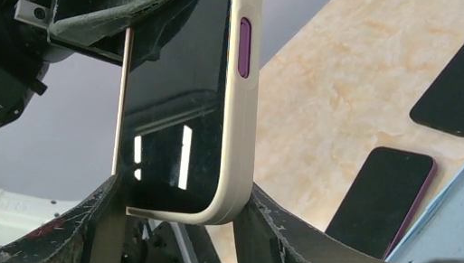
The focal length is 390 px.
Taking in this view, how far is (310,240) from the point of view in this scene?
8.9 cm

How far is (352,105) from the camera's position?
1.714 feet

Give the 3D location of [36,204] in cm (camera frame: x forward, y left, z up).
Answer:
(43.9, 23.1, -8.7)

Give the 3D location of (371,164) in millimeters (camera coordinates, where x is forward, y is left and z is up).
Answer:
(437, -148, -35)

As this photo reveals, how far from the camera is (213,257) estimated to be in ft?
1.699

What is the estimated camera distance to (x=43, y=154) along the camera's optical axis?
2.339 feet

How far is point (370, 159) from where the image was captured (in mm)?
443

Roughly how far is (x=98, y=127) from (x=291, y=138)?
1.238ft

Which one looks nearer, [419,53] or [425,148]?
[425,148]

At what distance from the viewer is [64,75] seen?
664 mm

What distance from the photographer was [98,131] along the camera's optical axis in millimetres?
732

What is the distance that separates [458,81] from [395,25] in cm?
15.9

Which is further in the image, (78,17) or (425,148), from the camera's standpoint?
(425,148)

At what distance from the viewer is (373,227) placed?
39.2cm

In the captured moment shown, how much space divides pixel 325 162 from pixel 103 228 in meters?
0.418

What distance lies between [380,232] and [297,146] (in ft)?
0.597

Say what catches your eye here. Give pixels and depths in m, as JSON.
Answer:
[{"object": "case", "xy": [243, 90], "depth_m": 0.115}, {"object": "purple side button", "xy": [245, 47], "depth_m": 0.116}]

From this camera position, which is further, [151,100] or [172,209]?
[151,100]
